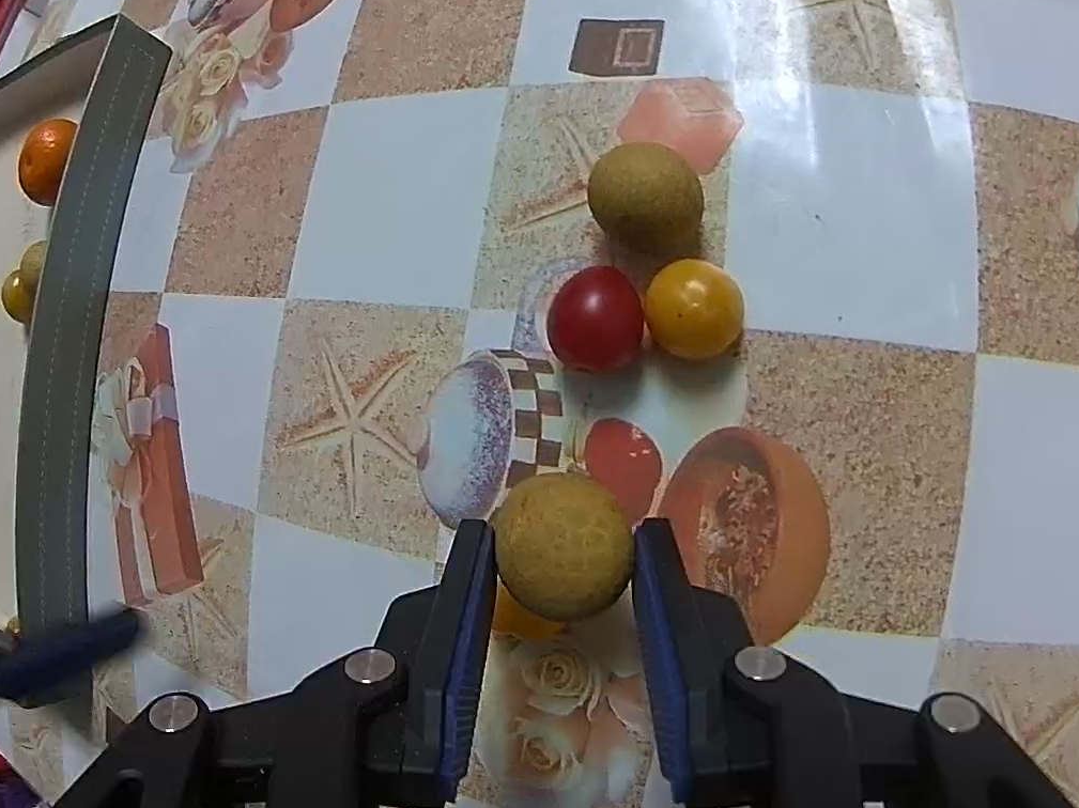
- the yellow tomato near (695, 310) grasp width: 2.1 cm
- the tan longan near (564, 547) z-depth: 11.1 cm
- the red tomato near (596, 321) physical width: 2.2 cm
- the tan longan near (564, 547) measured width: 2.4 cm
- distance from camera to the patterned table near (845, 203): 14.4 cm
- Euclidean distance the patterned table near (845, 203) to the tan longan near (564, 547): 10.3 cm
